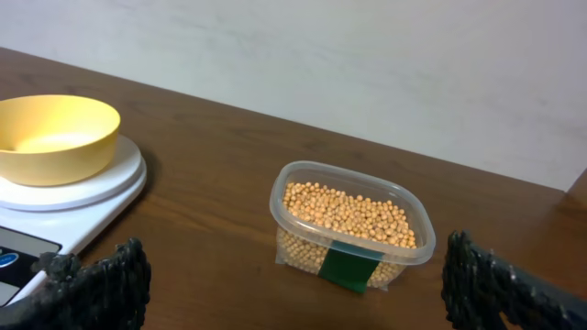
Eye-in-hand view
Work out whether pixel (364, 314) or pixel (330, 205) is the more distant one.
a: pixel (364, 314) b: pixel (330, 205)
-> b
Work out whether pixel (481, 213) or pixel (190, 84) is the more distant one.
a: pixel (190, 84) b: pixel (481, 213)
-> a
Work out whether pixel (178, 302) or pixel (93, 83) is the more distant one.
a: pixel (93, 83) b: pixel (178, 302)
-> a
